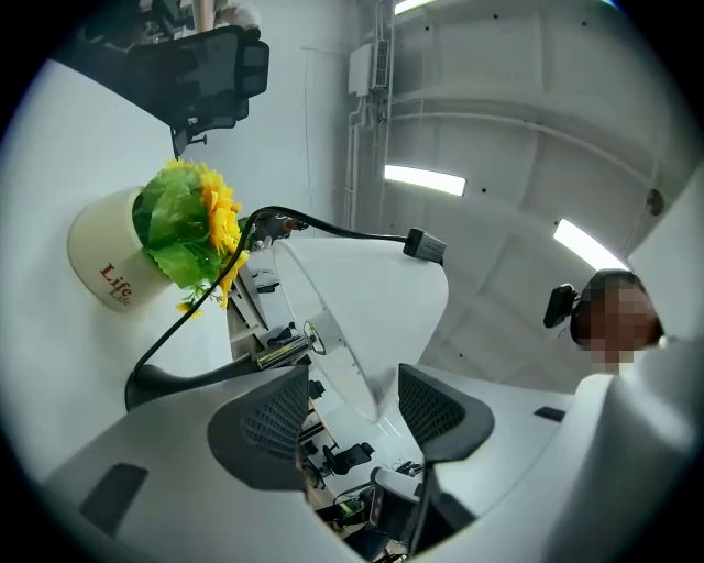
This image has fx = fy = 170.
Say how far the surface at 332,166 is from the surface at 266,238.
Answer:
approximately 225 cm
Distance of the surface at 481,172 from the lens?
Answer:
approximately 174 cm
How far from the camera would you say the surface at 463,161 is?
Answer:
approximately 186 cm
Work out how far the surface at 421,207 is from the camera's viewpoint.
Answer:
approximately 281 cm
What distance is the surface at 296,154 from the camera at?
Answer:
approximately 236 cm
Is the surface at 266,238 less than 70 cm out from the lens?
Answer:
no
